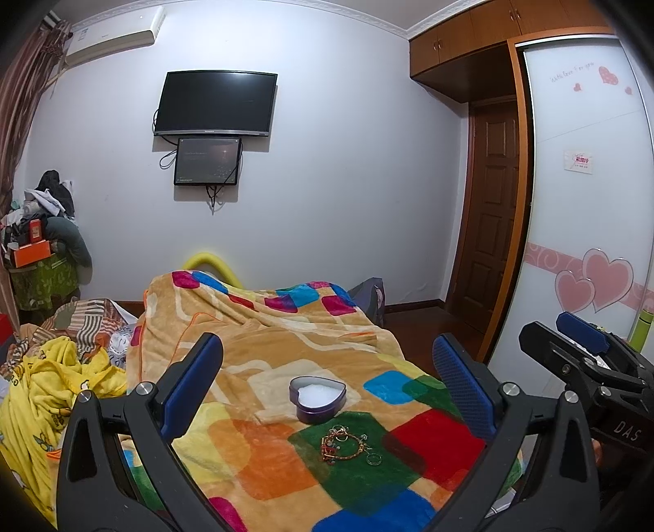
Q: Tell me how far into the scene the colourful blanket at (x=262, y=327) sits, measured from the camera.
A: 607 millimetres
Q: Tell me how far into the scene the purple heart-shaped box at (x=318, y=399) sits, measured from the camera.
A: 380 millimetres
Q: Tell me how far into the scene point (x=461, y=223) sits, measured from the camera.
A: 2042 millimetres
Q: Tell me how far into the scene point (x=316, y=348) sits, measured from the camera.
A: 559 millimetres
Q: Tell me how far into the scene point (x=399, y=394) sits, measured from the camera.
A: 425 millimetres
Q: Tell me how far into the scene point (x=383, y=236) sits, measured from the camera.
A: 1883 millimetres
